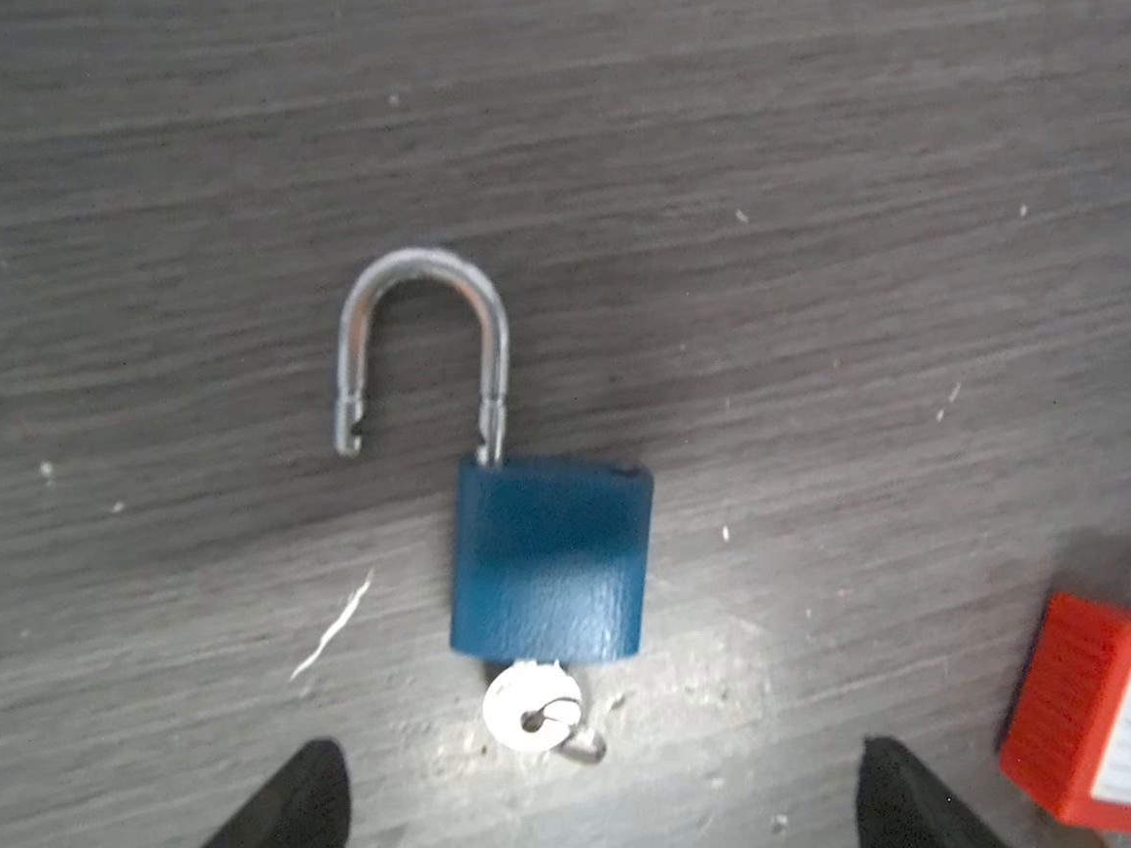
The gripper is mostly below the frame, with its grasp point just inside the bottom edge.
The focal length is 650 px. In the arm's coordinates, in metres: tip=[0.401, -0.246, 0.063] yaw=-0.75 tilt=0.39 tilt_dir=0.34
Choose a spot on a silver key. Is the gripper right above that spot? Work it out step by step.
Silver key: at (531, 717)
Where the gripper would land: (557, 673)
Offset right in the image ~ -0.005 m
Offset up in the image ~ -0.014 m
Image right, in the arm's axes = (cos(yaw), sin(yaw)) = (cos(-0.75), sin(-0.75)) = (0.732, -0.682)
Image up, in the arm's axes = (-sin(yaw), cos(yaw)) = (0.682, 0.732)
Move = offset right * image right + offset up * image up = -0.005 * (0.732, -0.682) + (-0.014) * (0.682, 0.732) = (-0.013, -0.007) m
Goal = tip + move = (0.401, -0.246) + (-0.013, -0.007) = (0.388, -0.253) m
Distance to move = sqrt((-0.013)**2 + (-0.007)**2) = 0.015 m
Lined up (within 0.02 m)? 0.015 < 0.02, so yes
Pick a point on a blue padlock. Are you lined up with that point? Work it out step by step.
Blue padlock: at (547, 564)
Where the gripper would land: (557, 673)
Offset right in the image ~ -0.002 m
Offset up in the image ~ 0.020 m
Image right, in the arm's axes = (cos(yaw), sin(yaw)) = (cos(-0.75), sin(-0.75)) = (0.732, -0.682)
Image up, in the arm's axes = (-sin(yaw), cos(yaw)) = (0.682, 0.732)
Move = offset right * image right + offset up * image up = -0.002 * (0.732, -0.682) + 0.020 * (0.682, 0.732) = (0.012, 0.016) m
Goal = tip + move = (0.401, -0.246) + (0.012, 0.016) = (0.413, -0.230) m
Distance to move = sqrt(0.012**2 + 0.016**2) = 0.02000 m
Lined up (within 0.02 m)? 0.02000 >= 0.02, so no
